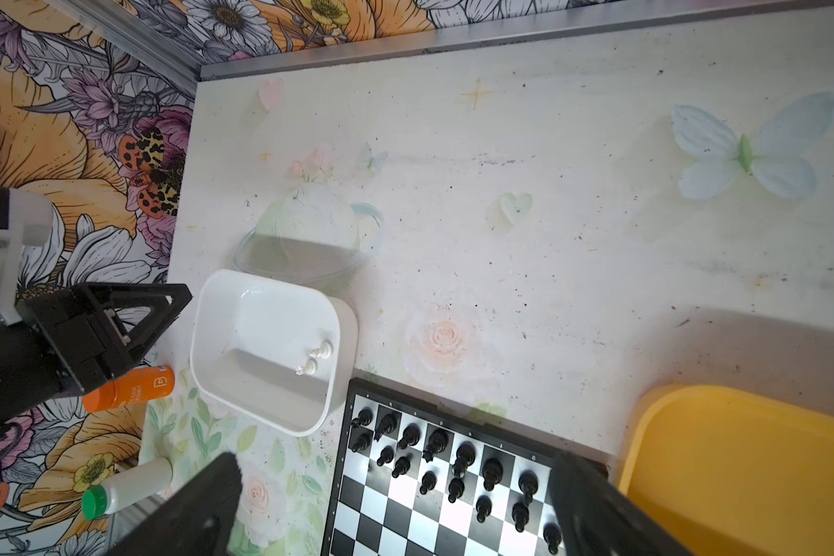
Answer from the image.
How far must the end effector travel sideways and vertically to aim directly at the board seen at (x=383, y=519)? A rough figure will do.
Roughly 0.01 meters to the left and 0.31 meters down.
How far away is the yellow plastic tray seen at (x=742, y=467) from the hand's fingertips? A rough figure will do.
It's 0.35 meters.
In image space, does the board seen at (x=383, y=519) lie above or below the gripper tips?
In the image, the board seen at (x=383, y=519) is below the gripper tips.
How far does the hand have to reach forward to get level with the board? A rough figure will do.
About 0.16 meters along the axis.
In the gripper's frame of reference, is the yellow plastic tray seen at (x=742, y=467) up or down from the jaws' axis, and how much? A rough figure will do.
The TCP, moving up or down in the gripper's frame to center on the yellow plastic tray seen at (x=742, y=467), needs to go 0.15 meters down.
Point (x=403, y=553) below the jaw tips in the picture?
Yes.
